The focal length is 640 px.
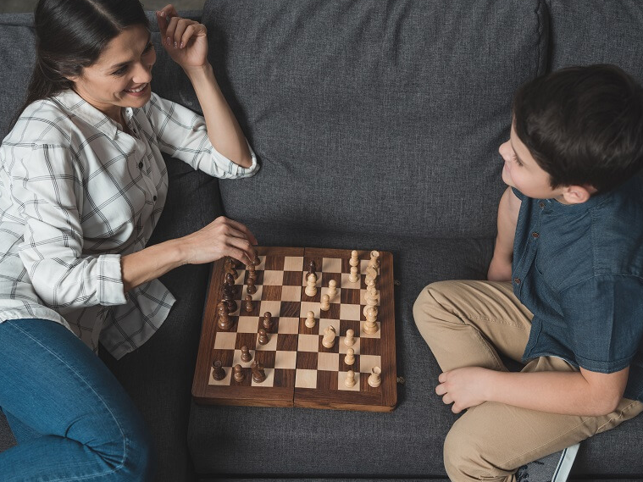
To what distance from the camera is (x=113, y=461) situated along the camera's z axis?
52.8 inches

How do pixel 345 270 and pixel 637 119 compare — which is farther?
pixel 345 270

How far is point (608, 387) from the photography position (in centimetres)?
136

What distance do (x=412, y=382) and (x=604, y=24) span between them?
108 cm

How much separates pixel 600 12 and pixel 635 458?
45.6 inches

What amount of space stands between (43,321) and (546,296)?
117 cm

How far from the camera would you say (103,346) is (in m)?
1.68

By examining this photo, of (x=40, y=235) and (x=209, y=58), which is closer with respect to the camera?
(x=40, y=235)

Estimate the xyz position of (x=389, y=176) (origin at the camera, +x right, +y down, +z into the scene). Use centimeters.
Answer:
(20, -19, 187)

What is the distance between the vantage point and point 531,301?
5.15 ft

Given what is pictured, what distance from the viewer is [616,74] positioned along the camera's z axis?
47.5 inches

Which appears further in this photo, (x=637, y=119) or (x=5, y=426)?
(x=5, y=426)

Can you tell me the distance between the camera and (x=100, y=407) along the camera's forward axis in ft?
4.51

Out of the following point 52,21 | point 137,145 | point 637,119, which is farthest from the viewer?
point 137,145

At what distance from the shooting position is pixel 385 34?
1.74 meters

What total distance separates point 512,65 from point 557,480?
1049mm

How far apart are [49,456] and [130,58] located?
89 cm

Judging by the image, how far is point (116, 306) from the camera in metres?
1.70

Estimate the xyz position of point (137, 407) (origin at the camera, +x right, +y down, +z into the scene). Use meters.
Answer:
(-0.43, 0.39, 1.49)

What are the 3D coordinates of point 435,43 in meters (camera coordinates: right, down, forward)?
(0.31, -0.53, 1.73)

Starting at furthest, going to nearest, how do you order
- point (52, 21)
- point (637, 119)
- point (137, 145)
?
1. point (137, 145)
2. point (52, 21)
3. point (637, 119)

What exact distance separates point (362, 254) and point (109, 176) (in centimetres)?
74

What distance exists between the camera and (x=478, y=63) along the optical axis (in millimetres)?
1726
